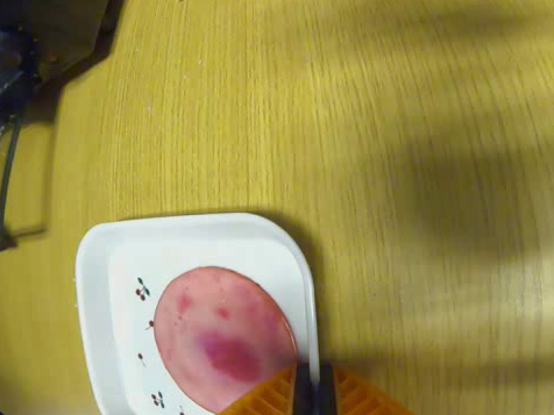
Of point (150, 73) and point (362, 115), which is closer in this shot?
point (362, 115)

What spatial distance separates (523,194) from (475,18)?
0.089 metres

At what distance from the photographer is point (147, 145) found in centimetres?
22.1

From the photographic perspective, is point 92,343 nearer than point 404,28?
No

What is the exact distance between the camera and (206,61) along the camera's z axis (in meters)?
0.203

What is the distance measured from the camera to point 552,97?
0.112m

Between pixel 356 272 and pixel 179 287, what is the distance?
0.290 ft

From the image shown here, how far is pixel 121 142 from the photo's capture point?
0.236 metres

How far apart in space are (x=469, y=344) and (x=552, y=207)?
0.220ft

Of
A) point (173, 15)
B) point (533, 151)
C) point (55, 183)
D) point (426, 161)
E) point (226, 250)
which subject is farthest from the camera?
point (55, 183)

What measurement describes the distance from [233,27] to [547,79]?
0.544ft

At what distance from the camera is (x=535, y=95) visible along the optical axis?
115 mm

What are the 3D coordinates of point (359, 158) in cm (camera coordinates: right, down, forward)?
(3.3, -2.3, 15.2)

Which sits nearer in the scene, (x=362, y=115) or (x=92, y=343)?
(x=362, y=115)

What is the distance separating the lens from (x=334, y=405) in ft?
0.354

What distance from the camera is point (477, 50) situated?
0.128 m

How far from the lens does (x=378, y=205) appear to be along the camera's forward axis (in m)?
0.147

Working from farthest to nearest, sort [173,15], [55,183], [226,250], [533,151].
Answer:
[55,183] > [173,15] > [226,250] > [533,151]

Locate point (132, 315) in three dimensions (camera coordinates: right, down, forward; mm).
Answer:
(-87, 72, 206)

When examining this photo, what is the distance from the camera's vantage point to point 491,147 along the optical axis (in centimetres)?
12.4

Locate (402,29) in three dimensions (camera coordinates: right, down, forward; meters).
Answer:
(0.053, -0.091, 0.145)

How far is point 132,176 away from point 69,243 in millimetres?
91

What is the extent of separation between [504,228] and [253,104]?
0.132 m
